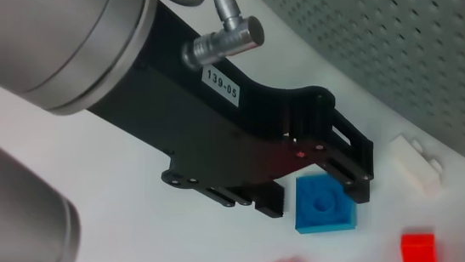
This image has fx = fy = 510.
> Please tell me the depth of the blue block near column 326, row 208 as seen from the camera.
282 mm
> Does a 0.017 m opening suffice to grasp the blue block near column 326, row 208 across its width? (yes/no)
no
